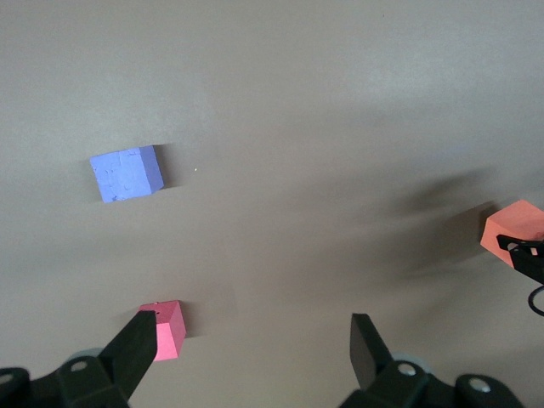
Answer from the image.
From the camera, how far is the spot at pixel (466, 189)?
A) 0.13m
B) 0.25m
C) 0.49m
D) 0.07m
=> C)
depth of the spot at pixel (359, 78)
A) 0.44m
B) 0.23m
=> A)
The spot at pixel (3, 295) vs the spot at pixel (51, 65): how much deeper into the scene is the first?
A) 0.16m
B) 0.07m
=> B)
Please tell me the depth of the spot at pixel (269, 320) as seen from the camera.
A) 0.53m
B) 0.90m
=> A)
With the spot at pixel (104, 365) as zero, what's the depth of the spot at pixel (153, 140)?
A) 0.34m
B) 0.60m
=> A)
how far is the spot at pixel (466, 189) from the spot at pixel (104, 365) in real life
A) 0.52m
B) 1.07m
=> A)
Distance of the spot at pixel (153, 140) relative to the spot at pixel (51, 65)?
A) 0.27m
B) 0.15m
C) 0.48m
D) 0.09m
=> B)
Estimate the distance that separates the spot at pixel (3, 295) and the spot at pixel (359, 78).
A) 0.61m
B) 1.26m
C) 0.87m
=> A)
